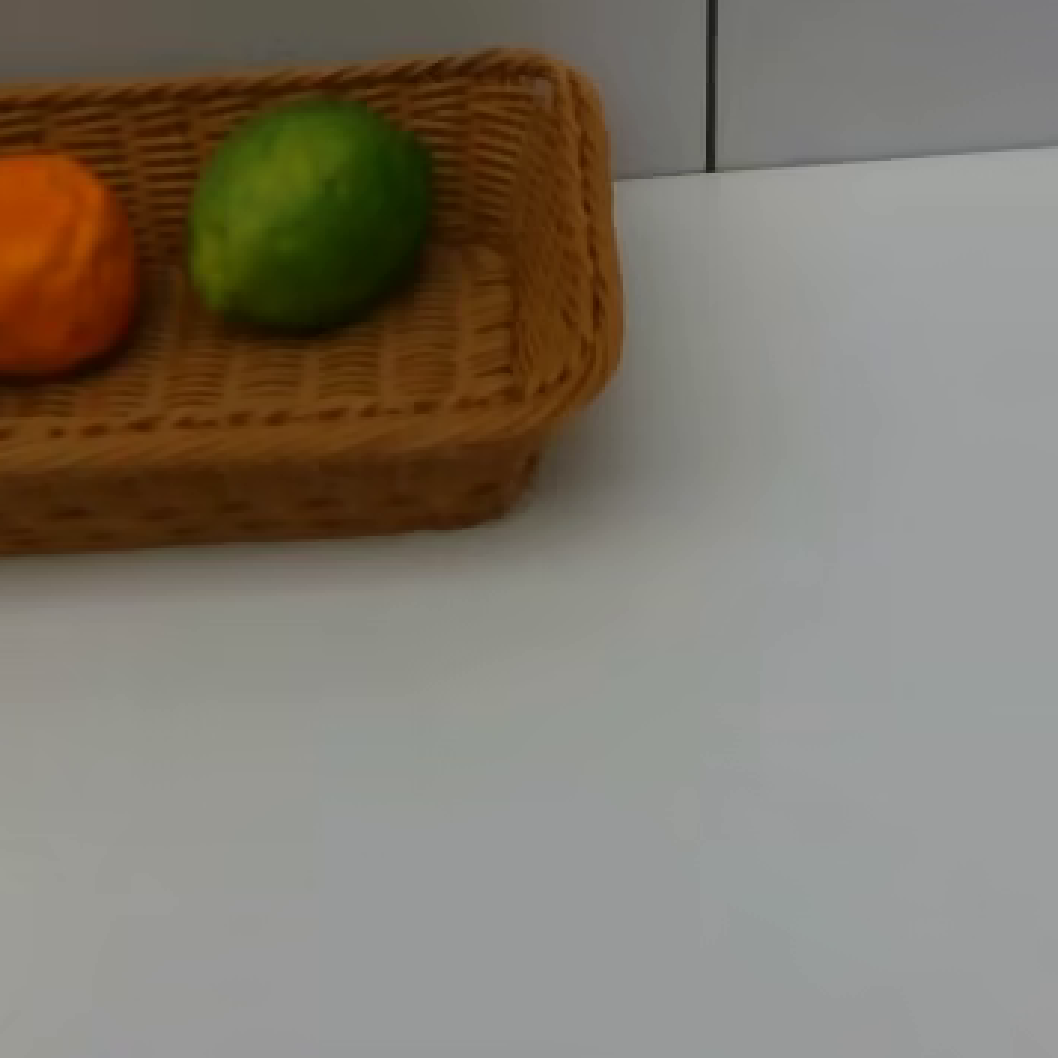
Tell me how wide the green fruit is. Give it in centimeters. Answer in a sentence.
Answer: From the image, the width of the green fruit is estimated at 8.0 cm.
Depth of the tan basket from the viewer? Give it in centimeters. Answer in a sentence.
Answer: The camera sees the tan basket at a depth of 49.0 cm.
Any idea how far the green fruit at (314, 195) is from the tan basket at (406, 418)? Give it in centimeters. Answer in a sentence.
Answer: The tan basket at (406, 418) lies at a distance from the green fruit at (314, 195) of about 12.8 cm.
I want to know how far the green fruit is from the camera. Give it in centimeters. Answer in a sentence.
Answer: The image puts the green fruit at a depth of 58.0 cm.
